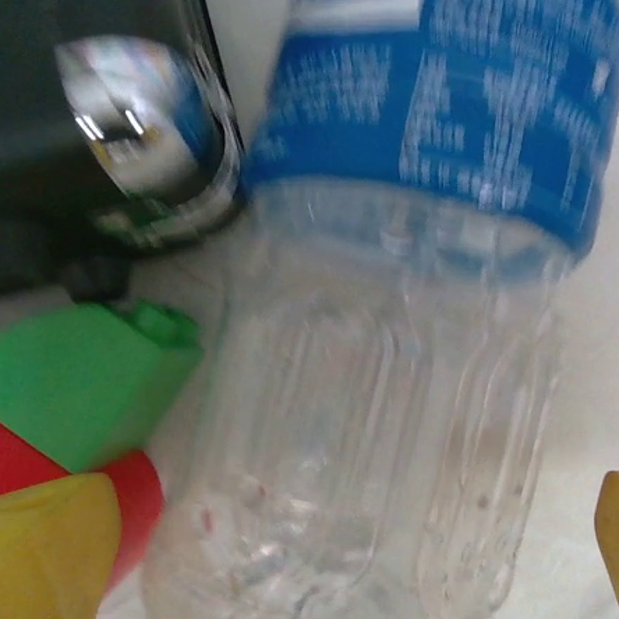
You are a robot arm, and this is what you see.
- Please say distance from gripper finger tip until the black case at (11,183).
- 7.2 cm.
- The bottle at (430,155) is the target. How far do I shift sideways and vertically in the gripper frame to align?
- Right: 1.0 cm, up: 5.7 cm.
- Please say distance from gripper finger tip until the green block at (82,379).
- 5.7 cm.
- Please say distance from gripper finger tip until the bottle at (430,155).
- 5.8 cm.
